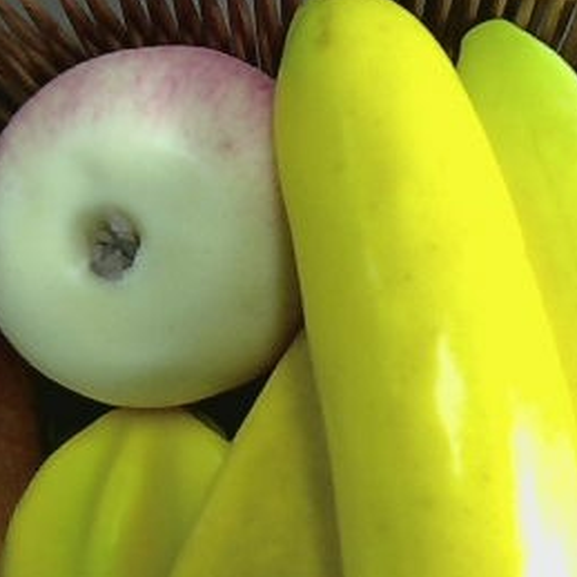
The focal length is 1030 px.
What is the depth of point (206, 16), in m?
0.23
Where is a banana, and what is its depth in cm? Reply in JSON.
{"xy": [468, 575], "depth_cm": 14.3}
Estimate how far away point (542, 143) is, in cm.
16.8
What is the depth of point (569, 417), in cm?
15.4
